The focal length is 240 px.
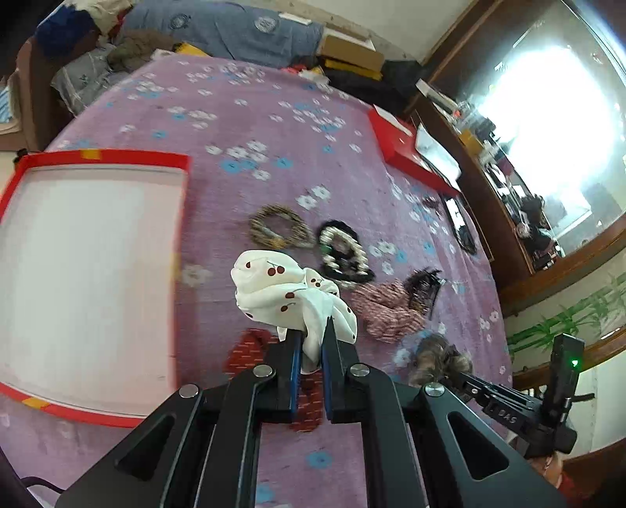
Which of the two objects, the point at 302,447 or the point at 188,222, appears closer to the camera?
the point at 302,447

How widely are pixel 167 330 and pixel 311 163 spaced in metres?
0.301

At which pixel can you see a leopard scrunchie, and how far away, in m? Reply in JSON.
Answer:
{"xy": [280, 231], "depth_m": 0.270}

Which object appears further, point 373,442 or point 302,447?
point 302,447

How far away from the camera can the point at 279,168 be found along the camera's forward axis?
1.040ft

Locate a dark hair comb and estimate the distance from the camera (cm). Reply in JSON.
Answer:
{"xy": [425, 289], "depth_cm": 28.2}

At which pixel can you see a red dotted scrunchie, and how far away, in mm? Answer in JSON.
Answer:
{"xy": [250, 346], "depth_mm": 172}

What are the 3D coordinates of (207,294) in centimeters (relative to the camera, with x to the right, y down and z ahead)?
(-9.5, 3.1, 20.3)

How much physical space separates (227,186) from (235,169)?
33 millimetres

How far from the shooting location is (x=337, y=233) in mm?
291

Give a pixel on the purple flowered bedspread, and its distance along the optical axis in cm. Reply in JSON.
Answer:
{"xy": [243, 117], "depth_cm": 34.3}

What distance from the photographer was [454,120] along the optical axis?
29.60 inches

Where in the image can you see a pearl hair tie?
(342, 252)

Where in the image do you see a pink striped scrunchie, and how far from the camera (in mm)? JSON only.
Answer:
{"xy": [385, 311], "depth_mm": 241}

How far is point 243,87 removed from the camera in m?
0.397

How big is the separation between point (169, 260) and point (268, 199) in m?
0.139

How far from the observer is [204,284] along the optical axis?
0.206 meters

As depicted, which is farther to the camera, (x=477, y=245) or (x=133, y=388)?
(x=477, y=245)

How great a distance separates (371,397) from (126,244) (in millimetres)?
234

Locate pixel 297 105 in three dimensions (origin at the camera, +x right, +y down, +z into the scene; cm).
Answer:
(-3.1, -33.2, 43.4)

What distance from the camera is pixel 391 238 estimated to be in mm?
349

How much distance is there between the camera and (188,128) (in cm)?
28.3

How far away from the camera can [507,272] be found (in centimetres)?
53.2
